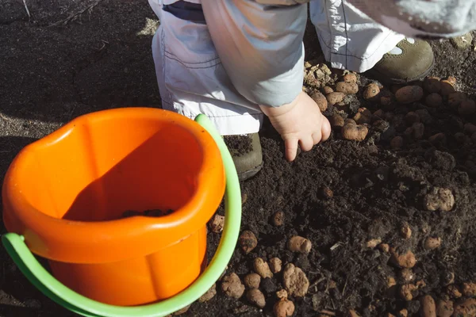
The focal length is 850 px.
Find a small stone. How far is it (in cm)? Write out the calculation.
Location: (295, 280)
Endpoints: (287, 264), (302, 296)
Apparent size = √((302 − 287)² + (296 − 264)²) = 35 px
True size ≈ 4.5 cm
Distance from the camera = focal length × true size ÷ apparent size = 850 × 4.5 ÷ 35 = 109.3 cm
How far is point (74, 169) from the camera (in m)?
1.050
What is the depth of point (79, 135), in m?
1.026
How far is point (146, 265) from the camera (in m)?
0.969
